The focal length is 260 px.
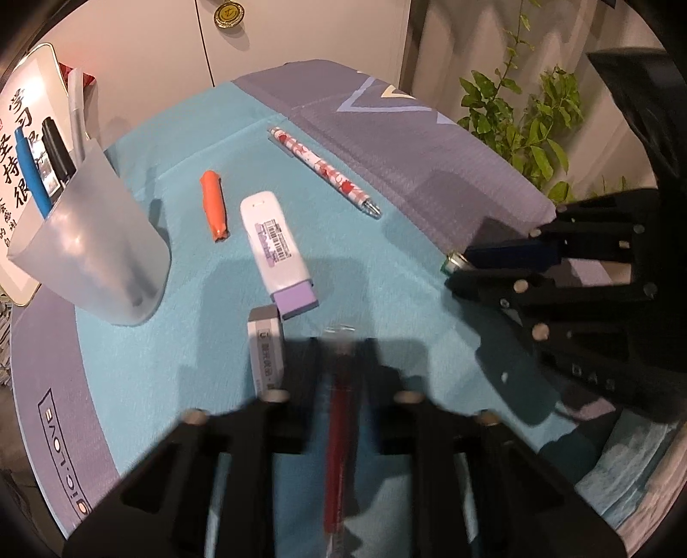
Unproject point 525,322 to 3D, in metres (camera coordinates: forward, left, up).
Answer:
(0.088, -0.073, -0.017)

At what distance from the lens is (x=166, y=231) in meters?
0.157

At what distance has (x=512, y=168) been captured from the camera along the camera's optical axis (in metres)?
0.203

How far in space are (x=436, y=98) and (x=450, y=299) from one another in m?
0.831

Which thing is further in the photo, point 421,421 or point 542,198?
point 542,198

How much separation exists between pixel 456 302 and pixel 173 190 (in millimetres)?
224

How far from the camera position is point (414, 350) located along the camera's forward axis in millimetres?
126

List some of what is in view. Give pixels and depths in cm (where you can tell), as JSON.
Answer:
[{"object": "teal mat", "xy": [180, 352], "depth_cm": 12.1}, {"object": "frosted pen cup", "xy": [98, 258]}, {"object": "red pen", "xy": [337, 429], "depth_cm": 10.0}]

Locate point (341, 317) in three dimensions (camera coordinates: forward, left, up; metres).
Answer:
(0.134, 0.001, -0.019)

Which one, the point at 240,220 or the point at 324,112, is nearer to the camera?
the point at 240,220

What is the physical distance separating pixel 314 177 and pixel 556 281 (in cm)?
19.4

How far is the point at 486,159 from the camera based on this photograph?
8.05 inches

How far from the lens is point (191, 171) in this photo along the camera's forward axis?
18.4cm

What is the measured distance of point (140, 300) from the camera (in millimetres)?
117

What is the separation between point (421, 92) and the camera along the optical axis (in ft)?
2.239

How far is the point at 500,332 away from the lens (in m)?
0.131

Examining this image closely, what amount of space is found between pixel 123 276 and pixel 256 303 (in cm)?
7.7
